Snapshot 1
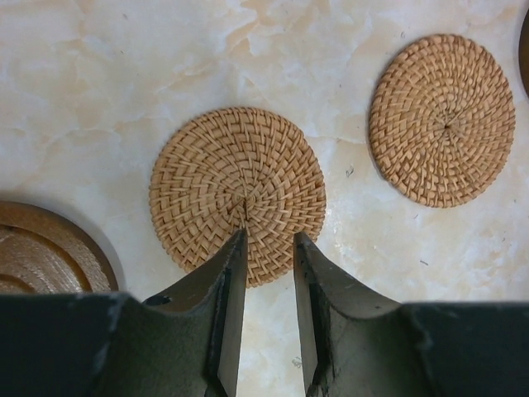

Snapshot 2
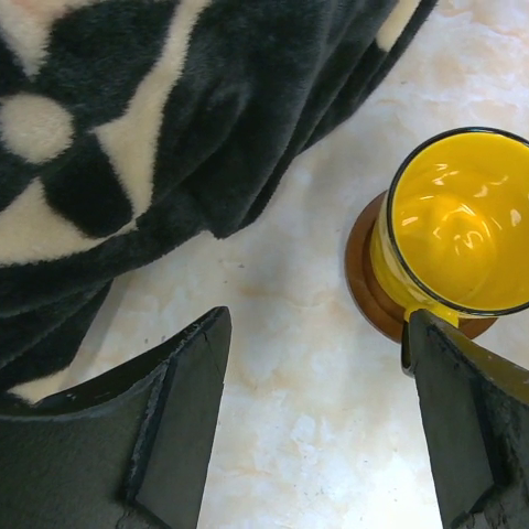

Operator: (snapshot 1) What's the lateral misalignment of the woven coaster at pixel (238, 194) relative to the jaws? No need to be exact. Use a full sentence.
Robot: Measured sideways from the fingers, the position of the woven coaster at pixel (238, 194) is 2 cm left.
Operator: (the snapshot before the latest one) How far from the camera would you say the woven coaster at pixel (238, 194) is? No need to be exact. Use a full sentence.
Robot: The camera is separated from the woven coaster at pixel (238, 194) by 17 cm.
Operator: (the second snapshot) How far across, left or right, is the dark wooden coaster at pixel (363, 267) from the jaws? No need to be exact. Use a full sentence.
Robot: The lateral move that lines the hand up with the dark wooden coaster at pixel (363, 267) is 3 cm right.
